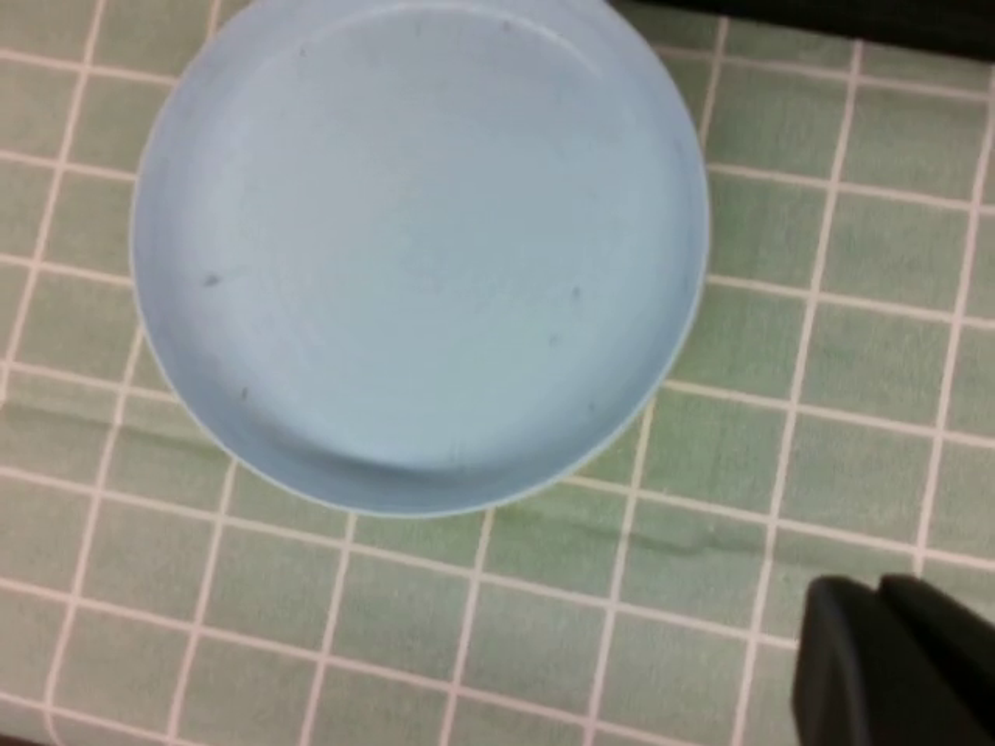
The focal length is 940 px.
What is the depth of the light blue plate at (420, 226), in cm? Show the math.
Actual size ~ 21.3 cm
Edges: (132, 257), (706, 257)
Size in pixels = 706 - 132 = 574 px
Distance = focal length * actual size / size in pixels = 940 * 21.3 / 574 = 34.9 cm
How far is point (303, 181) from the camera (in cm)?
37.7
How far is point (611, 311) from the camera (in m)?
0.353
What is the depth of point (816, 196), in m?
0.367
